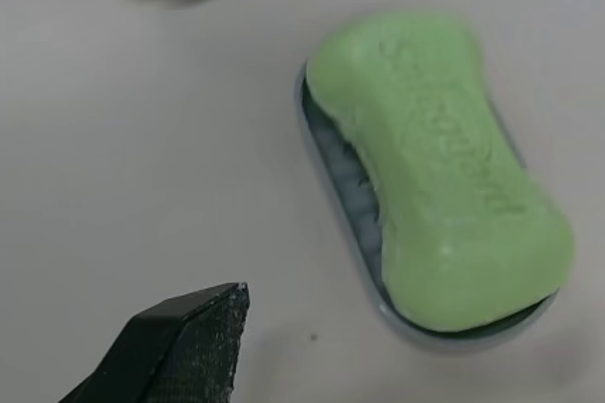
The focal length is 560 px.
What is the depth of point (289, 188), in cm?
15.6
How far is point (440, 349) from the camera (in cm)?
13.8
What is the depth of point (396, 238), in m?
0.137
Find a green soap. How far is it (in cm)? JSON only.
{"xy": [443, 167], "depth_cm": 13.5}
